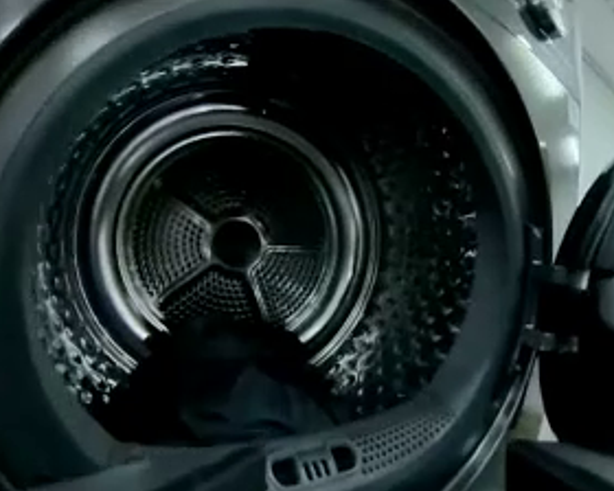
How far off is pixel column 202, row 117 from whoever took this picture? about 587 millimetres
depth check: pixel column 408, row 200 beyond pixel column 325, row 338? no
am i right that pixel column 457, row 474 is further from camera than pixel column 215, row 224 no
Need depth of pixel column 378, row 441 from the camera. about 261 millimetres
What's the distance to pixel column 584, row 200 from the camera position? about 256 millimetres
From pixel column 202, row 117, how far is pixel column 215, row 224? about 192 millimetres
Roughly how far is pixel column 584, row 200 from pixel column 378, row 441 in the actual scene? about 314 millimetres
